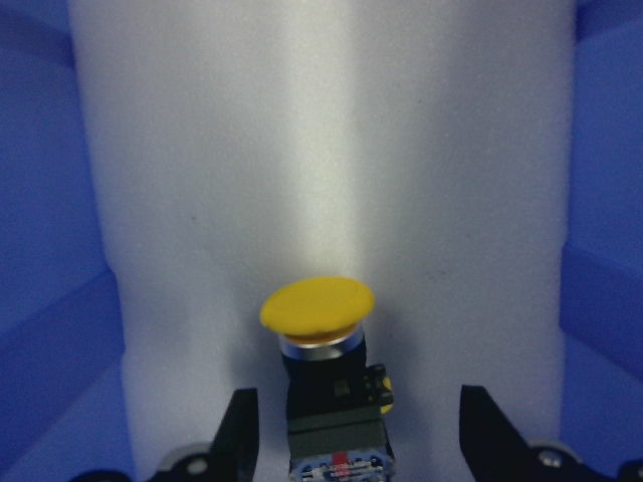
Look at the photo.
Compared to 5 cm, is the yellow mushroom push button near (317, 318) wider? no
